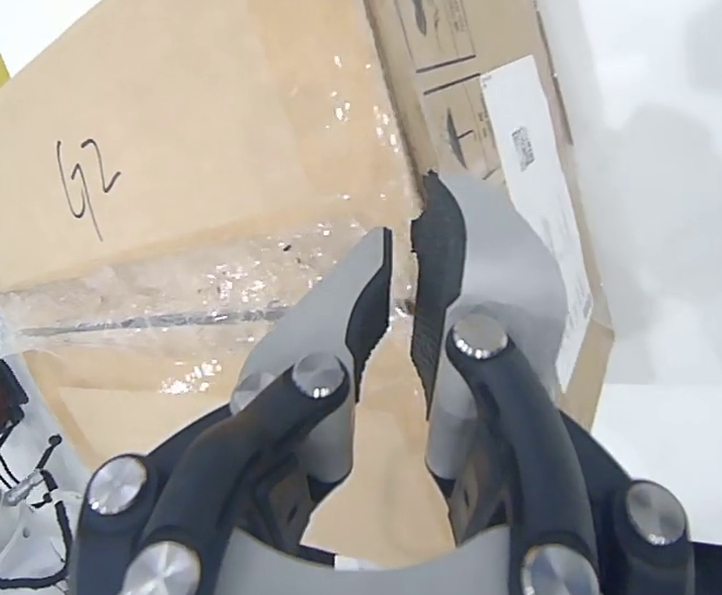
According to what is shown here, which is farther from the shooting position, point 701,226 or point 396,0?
point 701,226

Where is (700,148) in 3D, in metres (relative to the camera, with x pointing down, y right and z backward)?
(-0.069, 0.159, -0.232)

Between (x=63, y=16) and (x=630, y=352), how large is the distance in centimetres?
52.6

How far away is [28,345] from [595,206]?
341mm

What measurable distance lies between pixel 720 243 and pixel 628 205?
0.047 metres

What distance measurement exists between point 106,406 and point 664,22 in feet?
1.137

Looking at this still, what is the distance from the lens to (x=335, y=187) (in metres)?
0.158

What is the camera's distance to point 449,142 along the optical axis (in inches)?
6.09

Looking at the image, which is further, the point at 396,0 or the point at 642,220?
the point at 642,220

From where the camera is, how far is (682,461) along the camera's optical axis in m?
0.315

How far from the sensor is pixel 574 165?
260 millimetres

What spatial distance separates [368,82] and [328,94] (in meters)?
0.014

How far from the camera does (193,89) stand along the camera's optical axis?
0.516 feet

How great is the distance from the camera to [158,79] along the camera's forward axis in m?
0.159

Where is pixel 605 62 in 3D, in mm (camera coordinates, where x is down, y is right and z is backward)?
(-112, 117, -236)

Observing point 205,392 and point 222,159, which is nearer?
point 222,159

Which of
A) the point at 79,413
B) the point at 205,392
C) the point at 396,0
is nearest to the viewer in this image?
the point at 396,0

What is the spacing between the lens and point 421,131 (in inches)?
5.71

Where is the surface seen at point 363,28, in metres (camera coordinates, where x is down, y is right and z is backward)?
(-0.071, -0.001, -0.132)

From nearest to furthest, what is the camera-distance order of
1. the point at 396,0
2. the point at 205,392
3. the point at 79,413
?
1. the point at 396,0
2. the point at 205,392
3. the point at 79,413

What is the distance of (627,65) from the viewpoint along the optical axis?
232mm

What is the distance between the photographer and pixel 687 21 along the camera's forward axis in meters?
0.210
